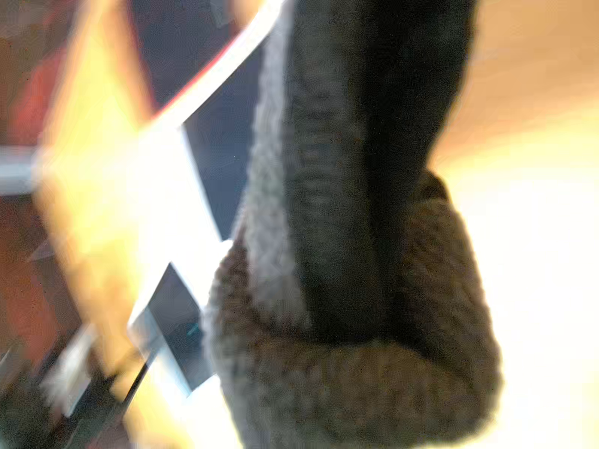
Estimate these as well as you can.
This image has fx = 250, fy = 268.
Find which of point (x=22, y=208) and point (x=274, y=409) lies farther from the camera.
Point (x=22, y=208) lies farther out.
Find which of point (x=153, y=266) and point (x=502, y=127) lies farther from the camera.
Point (x=153, y=266) lies farther out.
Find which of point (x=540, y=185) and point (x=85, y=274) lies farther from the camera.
Point (x=85, y=274) lies farther out.
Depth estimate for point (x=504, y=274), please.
0.154 m, roughly.
